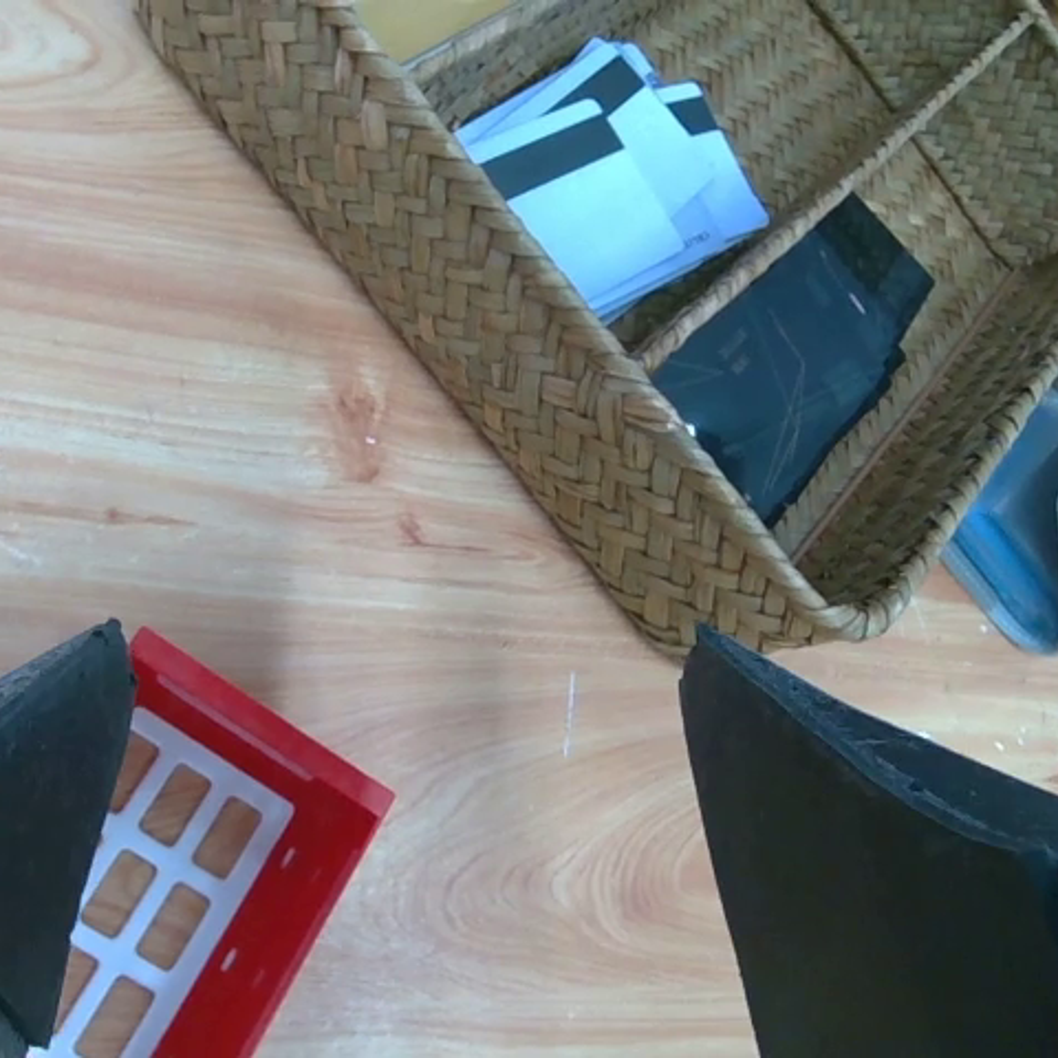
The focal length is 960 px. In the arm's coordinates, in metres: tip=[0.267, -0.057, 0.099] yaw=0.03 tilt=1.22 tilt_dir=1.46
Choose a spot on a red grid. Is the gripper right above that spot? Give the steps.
Red grid: at (243, 847)
Going straight down, the gripper lands at: (271, 714)
Offset right in the picture ≈ -0.006 m
Offset up in the picture ≈ -0.031 m
Picture right, in the arm's axes = (cos(yaw), sin(yaw)) = (cos(0.03), sin(0.03)) = (1.000, 0.030)
Picture up, in the arm's axes = (-sin(yaw), cos(yaw)) = (-0.030, 1.000)
Move = offset right × picture right + offset up × picture up = -0.006 × (1.000, 0.030) + (-0.031) × (-0.030, 1.000) = (-0.005, -0.031) m
Goal = tip + move = (0.267, -0.057) + (-0.005, -0.031) = (0.262, -0.088) m
Distance to move = √((-0.005)² + (-0.031)²) = 0.031 m
Lined up (within 0.02 m)? 0.031 ≥ 0.02, so no
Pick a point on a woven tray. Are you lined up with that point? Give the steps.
Woven tray: at (501, 309)
Going straight down, the gripper lands at: (271, 714)
Offset right in the picture ≈ 0.040 m
Offset up in the picture ≈ 0.093 m
Picture right, in the arm's axes = (cos(yaw), sin(yaw)) = (cos(0.03), sin(0.03)) = (1.000, 0.030)
Picture up, in the arm's axes = (-sin(yaw), cos(yaw)) = (-0.030, 1.000)
Move = offset right × picture right + offset up × picture up = 0.040 × (1.000, 0.030) + 0.093 × (-0.030, 1.000) = (0.037, 0.094) m
Goal = tip + move = (0.267, -0.057) + (0.037, 0.094) = (0.304, 0.037) m
Distance to move = √(0.037² + 0.094²) = 0.101 m
Lined up (within 0.02 m)? 0.101 ≥ 0.02, so no
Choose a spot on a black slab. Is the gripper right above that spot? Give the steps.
Black slab: at (787, 355)
Going straight down, the gripper lands at: (271, 714)
Offset right in the picture ≈ 0.158 m
Offset up in the picture ≈ 0.120 m
Picture right, in the arm's axes = (cos(yaw), sin(yaw)) = (cos(0.03), sin(0.03)) = (1.000, 0.030)
Picture up, in the arm's axes = (-sin(yaw), cos(yaw)) = (-0.030, 1.000)
Move = offset right × picture right + offset up × picture up = 0.158 × (1.000, 0.030) + 0.120 × (-0.030, 1.000) = (0.154, 0.125) m
Goal = tip + move = (0.267, -0.057) + (0.154, 0.125) = (0.421, 0.068) m
Distance to move = √(0.154² + 0.125²) = 0.198 m
Lined up (within 0.02 m)? 0.198 ≥ 0.02, so no
